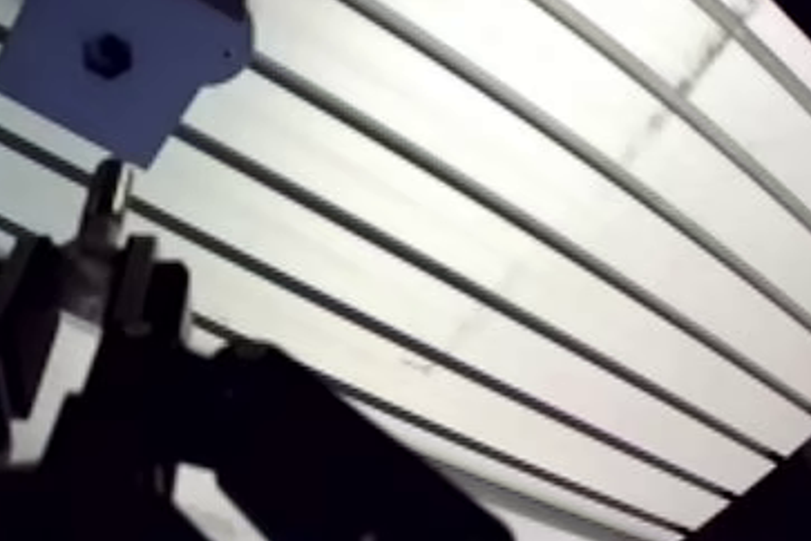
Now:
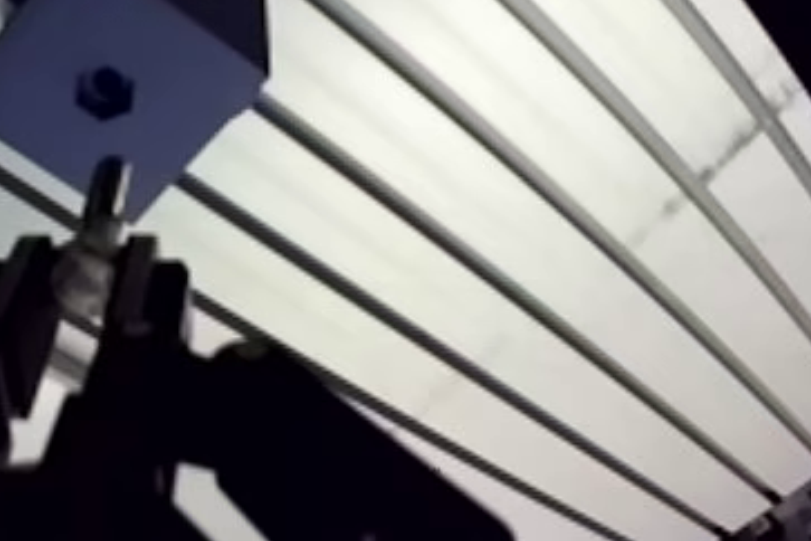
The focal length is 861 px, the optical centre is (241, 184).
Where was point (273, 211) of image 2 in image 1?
[284, 161]
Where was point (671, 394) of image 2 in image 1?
[694, 311]
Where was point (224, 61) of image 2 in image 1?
[208, 20]
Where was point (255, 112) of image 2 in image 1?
[251, 70]
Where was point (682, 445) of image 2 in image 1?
[716, 365]
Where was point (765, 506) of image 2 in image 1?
out of view
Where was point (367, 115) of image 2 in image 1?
[353, 63]
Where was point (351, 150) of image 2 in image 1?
[345, 97]
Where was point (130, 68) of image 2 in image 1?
[127, 32]
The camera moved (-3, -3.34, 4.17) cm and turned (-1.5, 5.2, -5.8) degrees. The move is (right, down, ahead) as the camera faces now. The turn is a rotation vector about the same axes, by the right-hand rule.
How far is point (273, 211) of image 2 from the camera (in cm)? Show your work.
Same point in image 1: (284, 161)
Lens distortion: small
Without the rotation = (284, 161) rotated by (1.5, -5.2, 5.8) degrees = (209, 139)
Parallax in y = 139 - 211 = -72 px
Pixels from centre = 139 - 184 = -45 px
Depth = (focal length * move down - pixels from centre * move ahead) / parallax = (861 * (-3.34) - (-45) * 4.17) / (-72) = (-2875.74 - (-187.65)) / (-72) = -2688.09 / (-72) = 37.3 cm
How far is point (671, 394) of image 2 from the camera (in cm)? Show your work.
Same point in image 1: (694, 311)
Lens distortion: too large to triangulate
Depth by eye: about 44.7 cm
